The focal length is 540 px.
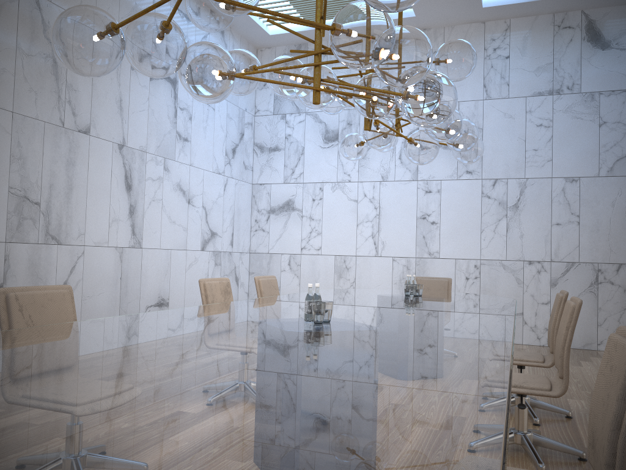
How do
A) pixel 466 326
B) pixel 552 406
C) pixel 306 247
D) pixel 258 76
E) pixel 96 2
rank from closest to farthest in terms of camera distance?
pixel 466 326 < pixel 258 76 < pixel 552 406 < pixel 96 2 < pixel 306 247

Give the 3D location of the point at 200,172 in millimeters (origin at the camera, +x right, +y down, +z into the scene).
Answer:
(-1712, -947, 8272)

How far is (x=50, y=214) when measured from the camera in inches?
222

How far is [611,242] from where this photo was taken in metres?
7.77

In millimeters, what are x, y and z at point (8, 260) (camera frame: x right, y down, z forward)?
(-2908, 243, 5184)

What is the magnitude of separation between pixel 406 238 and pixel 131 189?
434 cm

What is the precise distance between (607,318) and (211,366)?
7.54 m

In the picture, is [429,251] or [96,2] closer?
[96,2]

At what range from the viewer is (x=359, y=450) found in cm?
102

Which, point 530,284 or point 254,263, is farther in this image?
point 254,263

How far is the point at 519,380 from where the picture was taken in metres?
3.45

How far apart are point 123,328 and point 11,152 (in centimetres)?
353

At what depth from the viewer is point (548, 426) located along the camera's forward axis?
4019 millimetres

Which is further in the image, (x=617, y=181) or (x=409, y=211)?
(x=409, y=211)

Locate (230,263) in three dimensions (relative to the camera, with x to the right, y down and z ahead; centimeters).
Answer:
(-140, 48, 915)

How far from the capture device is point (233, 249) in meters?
9.27

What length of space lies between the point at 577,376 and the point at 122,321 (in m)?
5.05

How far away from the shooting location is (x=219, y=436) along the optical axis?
108 cm

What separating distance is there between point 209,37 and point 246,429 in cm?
824

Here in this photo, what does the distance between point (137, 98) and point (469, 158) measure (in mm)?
4297

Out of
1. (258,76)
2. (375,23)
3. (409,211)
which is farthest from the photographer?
(409,211)

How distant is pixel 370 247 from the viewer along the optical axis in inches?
355

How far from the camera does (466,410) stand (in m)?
1.32
